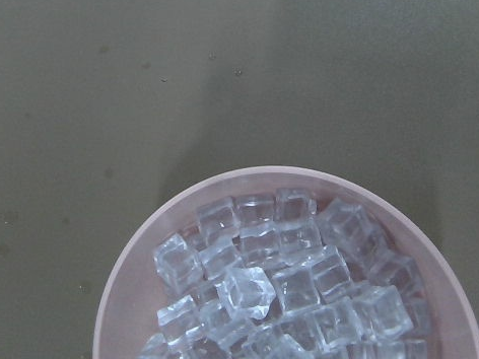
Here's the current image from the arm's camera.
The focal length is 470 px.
How far do you reckon the ice at (245, 290) is from the pink bowl at (132, 297)? Use m. Tell me briefly.

It's about 0.070m.

Please work out how wide the ice at (245, 290) is. Use m. Tell me briefly.

I'd say 0.033m.

